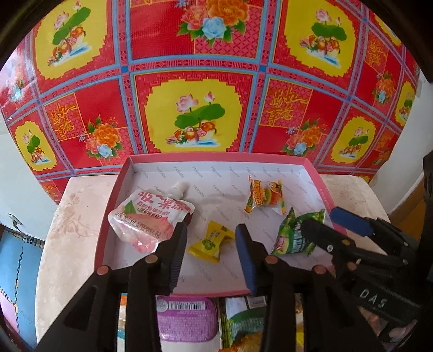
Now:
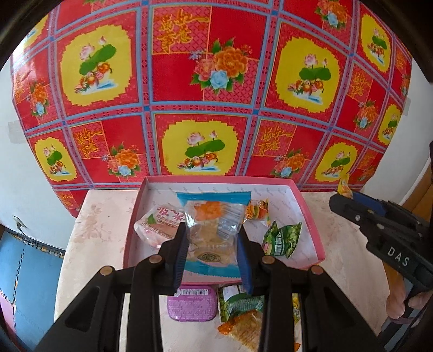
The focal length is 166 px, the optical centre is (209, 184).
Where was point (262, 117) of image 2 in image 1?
[271, 75]
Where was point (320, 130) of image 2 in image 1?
[338, 99]
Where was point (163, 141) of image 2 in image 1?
[146, 108]
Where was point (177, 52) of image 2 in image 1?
[160, 1]
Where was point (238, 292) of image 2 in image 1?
[246, 308]
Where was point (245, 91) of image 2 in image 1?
[248, 42]
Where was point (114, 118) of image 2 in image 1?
[88, 86]
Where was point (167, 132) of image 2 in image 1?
[150, 97]
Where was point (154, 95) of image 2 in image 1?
[133, 52]
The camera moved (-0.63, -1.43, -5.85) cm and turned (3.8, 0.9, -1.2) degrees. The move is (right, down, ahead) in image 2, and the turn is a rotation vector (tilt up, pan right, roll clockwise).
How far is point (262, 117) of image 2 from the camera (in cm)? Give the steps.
Same point in image 1: (271, 75)
Lens distortion: too large to triangulate
Depth by eye ≈ 21.4 cm
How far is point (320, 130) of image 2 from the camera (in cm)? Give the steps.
Same point in image 1: (338, 99)
Lens distortion: too large to triangulate
Depth by eye ≈ 22.8 cm
